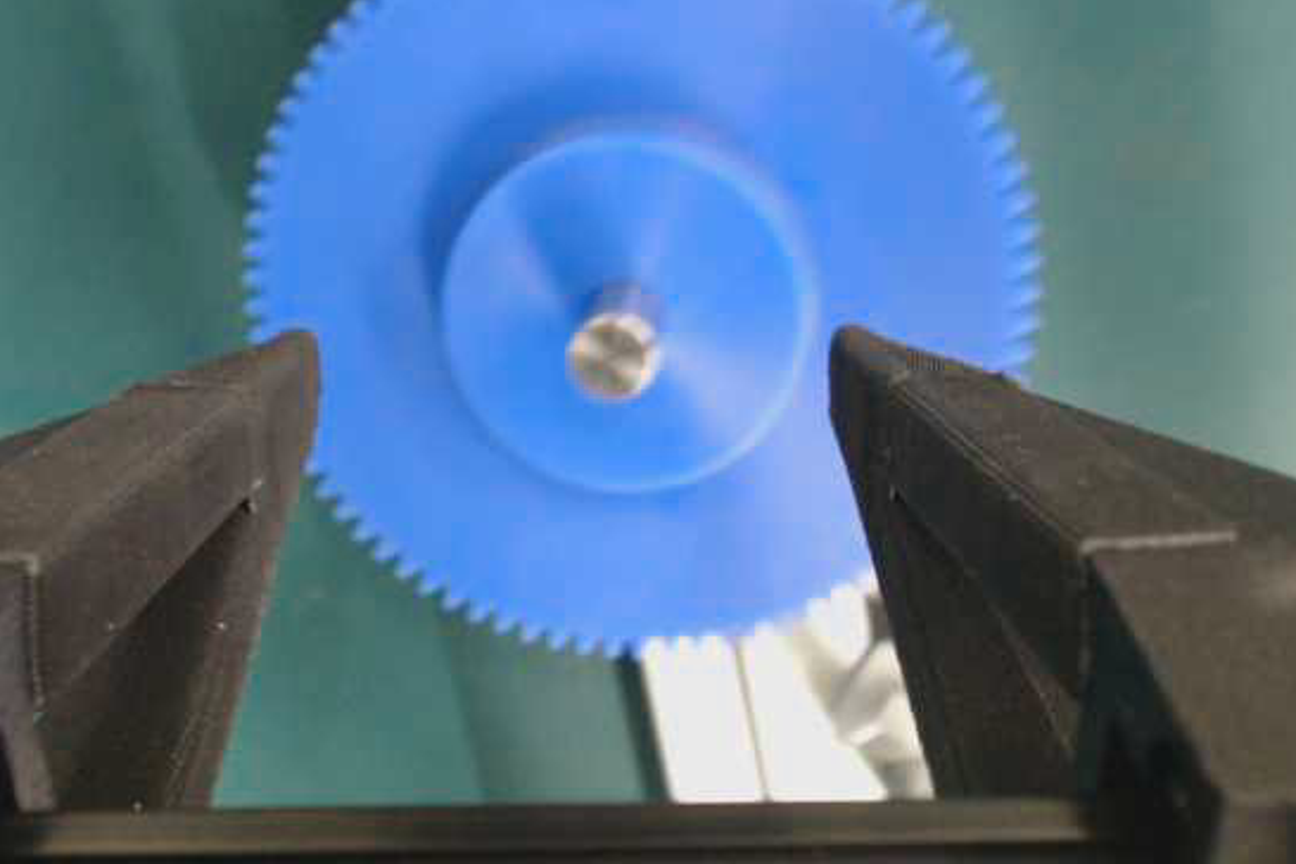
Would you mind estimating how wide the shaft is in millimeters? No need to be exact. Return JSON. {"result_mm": 13}
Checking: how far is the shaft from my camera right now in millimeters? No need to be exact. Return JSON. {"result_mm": 211}
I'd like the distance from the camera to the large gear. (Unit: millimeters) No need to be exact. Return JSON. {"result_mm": 223}
